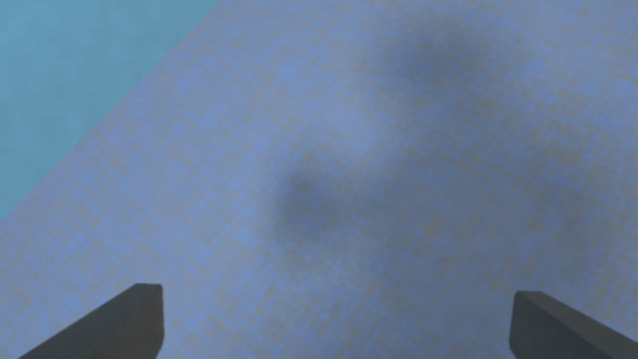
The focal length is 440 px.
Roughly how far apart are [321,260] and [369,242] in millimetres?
24

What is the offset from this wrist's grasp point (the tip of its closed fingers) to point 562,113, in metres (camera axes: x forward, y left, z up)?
(0.098, -0.112, 0.067)

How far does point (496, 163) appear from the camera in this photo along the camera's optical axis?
0.687 feet

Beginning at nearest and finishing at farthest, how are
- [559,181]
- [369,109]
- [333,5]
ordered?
[559,181]
[369,109]
[333,5]

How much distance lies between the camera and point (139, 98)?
10.76 inches

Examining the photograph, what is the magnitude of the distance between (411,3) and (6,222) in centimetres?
26.5

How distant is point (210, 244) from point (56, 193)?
0.104 metres

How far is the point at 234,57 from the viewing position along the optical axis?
273 mm

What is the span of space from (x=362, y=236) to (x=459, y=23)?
0.448ft

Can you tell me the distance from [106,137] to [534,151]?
0.235 m

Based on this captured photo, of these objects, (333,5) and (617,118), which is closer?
(617,118)

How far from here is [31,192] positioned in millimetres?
256

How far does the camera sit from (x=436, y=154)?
21.7 cm

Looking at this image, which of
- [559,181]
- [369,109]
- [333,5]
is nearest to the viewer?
[559,181]

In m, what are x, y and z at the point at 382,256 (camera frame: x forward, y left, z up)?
(0.200, -0.028, -0.035)

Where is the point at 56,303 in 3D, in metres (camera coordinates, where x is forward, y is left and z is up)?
(0.221, 0.131, -0.062)

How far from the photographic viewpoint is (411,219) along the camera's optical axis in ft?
0.673

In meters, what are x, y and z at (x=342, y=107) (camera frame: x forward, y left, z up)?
(0.241, -0.013, 0.039)

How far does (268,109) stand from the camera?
25.0 centimetres

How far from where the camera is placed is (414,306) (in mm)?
188

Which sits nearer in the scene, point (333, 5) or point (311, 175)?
point (311, 175)

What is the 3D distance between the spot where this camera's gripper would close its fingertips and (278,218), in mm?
107

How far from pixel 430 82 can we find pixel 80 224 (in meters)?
0.203

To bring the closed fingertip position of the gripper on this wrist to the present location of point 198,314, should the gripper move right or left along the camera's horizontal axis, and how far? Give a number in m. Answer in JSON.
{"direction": "left", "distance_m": 0.061}

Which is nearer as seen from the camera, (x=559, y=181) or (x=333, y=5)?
(x=559, y=181)

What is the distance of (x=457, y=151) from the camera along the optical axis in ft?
0.709
